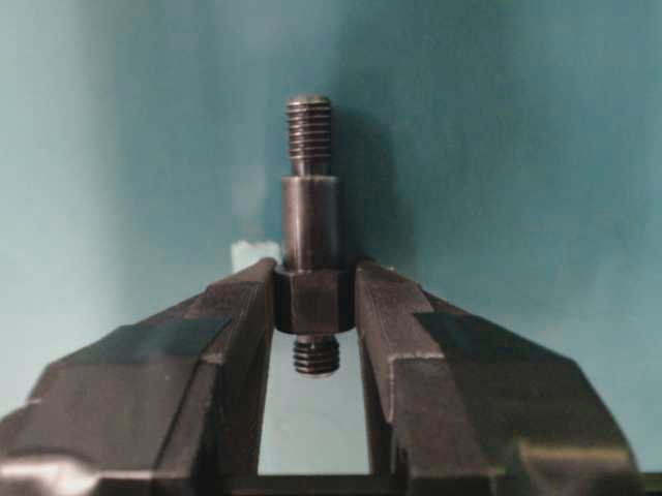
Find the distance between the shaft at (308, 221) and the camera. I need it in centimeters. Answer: 15.5 cm, roughly.
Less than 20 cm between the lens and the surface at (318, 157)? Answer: Yes.
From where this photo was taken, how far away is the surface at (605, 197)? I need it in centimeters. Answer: The surface at (605, 197) sits about 17.4 cm away.
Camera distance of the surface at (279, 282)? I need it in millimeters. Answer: 155 mm from the camera.
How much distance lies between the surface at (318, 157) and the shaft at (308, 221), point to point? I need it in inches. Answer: The distance is about 0.6 in.
